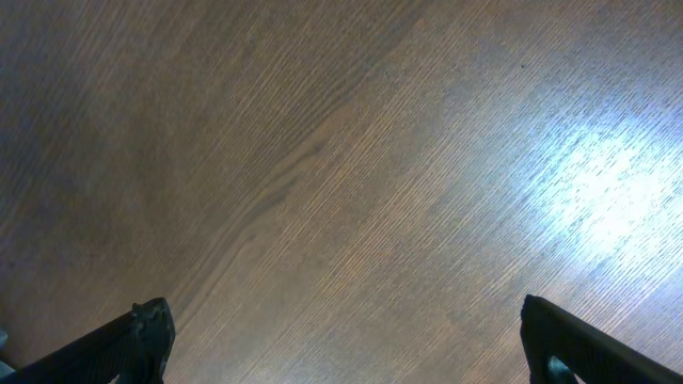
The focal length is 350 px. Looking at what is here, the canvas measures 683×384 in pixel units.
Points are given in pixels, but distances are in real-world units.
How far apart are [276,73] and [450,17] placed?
13.6 cm

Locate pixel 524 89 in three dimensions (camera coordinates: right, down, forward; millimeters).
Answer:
(140, -76, 258)

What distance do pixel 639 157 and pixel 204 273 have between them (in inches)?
14.19

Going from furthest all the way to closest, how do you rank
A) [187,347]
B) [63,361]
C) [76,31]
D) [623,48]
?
[187,347] > [76,31] > [623,48] > [63,361]

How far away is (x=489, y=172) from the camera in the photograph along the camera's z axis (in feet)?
0.884

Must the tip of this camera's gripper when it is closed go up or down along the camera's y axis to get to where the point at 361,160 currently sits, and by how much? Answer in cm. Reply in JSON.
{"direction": "up", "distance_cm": 5.9}

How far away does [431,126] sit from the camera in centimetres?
26.6

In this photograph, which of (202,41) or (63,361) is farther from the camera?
(202,41)

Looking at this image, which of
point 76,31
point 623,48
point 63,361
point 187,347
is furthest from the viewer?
point 187,347

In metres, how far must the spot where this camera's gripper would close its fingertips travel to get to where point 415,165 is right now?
0.195

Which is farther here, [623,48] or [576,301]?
[576,301]

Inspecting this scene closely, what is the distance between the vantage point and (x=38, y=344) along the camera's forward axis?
319 mm

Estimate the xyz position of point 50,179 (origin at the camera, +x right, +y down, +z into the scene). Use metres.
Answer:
(-0.246, -0.009, 0.293)

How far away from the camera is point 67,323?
12.36 inches

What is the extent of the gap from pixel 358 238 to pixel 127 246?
200 millimetres

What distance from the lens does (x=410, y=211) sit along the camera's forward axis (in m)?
0.278

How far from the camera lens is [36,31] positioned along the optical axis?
27.3 centimetres

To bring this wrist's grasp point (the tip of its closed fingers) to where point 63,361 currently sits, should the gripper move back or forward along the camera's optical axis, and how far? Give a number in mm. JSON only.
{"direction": "back", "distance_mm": 30}

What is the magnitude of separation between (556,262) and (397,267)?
0.421 ft

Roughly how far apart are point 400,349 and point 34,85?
37.6 centimetres

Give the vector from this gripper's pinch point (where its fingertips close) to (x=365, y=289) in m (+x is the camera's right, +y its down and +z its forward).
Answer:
(0.023, 0.048, 0.197)

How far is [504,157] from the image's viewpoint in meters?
0.267

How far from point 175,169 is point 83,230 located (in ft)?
0.337

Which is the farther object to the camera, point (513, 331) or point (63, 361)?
point (513, 331)

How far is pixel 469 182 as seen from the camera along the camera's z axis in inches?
10.70

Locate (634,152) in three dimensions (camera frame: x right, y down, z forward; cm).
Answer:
(22.5, -2.9, 26.1)

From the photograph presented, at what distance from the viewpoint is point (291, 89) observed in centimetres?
26.8
